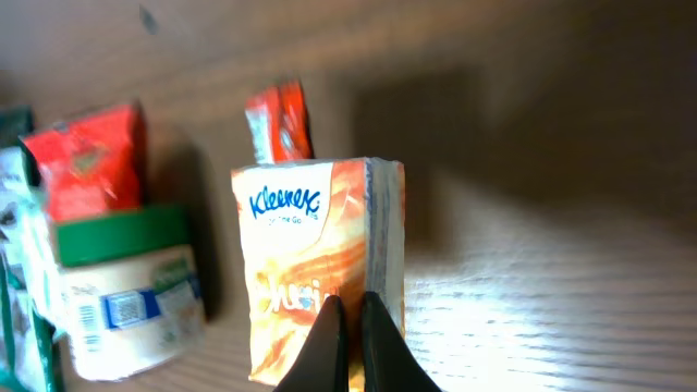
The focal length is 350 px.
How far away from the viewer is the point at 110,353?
0.172m

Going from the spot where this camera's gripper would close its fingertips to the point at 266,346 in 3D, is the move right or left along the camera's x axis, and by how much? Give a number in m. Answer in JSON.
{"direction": "left", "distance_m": 0.024}

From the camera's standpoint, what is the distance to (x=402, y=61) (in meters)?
0.150

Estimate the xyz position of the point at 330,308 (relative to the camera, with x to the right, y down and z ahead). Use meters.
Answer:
(-0.003, 0.027, 0.082)

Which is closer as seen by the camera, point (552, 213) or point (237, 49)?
point (552, 213)

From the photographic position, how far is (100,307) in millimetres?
172

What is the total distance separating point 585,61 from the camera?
0.119 m

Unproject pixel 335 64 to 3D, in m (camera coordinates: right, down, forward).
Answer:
(-0.004, -0.061, 0.166)

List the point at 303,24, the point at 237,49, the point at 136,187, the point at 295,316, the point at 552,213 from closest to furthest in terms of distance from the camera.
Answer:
the point at 295,316
the point at 552,213
the point at 303,24
the point at 237,49
the point at 136,187

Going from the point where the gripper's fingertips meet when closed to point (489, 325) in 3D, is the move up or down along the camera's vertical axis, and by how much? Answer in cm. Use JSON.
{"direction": "down", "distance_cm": 1.8}

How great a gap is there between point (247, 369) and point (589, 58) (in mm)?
230

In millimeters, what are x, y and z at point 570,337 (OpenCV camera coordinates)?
(83, 53, 129)

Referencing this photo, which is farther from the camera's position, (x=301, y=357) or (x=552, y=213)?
(x=552, y=213)

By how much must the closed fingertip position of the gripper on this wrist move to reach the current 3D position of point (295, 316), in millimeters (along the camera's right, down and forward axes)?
(-14, 0, 5)

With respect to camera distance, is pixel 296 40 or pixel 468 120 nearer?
pixel 468 120

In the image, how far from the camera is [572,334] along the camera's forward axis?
128mm

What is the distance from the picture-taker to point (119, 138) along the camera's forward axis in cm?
23.6

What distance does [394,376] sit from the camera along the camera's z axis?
0.185ft

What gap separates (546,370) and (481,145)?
0.090m

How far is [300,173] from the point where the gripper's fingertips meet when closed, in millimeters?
43

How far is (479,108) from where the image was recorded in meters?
0.137

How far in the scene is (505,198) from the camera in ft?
0.444

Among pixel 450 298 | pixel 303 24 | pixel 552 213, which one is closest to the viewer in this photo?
pixel 552 213

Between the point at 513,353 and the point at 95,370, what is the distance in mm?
195

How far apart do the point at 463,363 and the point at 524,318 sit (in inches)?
1.30

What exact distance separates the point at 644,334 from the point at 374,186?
0.108 meters
